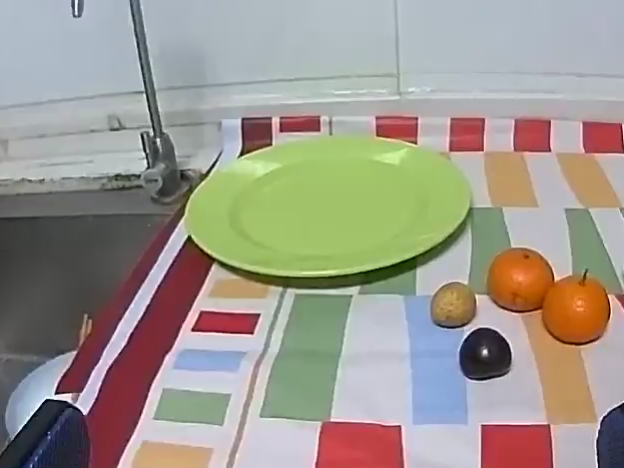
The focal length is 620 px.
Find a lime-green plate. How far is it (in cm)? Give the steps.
Location: (308, 207)
Edges: (188, 206), (469, 206)
Size in the image = 469 - 188 = 281 px
Actual size: about 21.7 cm
Depth = focal length * actual size / size in the image = 620 * 21.7 / 281 = 47.9 cm
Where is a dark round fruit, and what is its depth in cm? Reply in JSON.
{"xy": [487, 357], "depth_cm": 31.3}
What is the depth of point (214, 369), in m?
0.340
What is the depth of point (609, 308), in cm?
33.3
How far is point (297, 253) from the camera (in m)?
0.431
